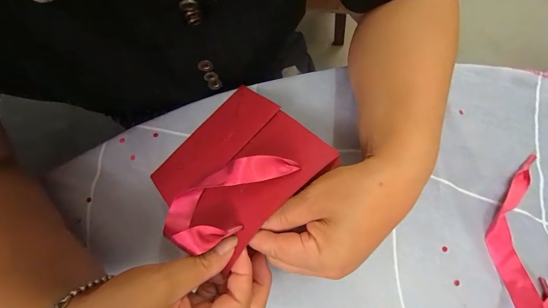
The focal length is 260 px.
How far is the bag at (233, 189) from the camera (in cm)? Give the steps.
Endpoints: (295, 119), (172, 242)
Real size: about 15.6 cm
Size in pixels = sqrt((295 - 172)^2 + (242 - 119)^2) = 174 px
Depth = focal length * real size / size in pixels = 260 * 15.6 / 174 = 23.3 cm
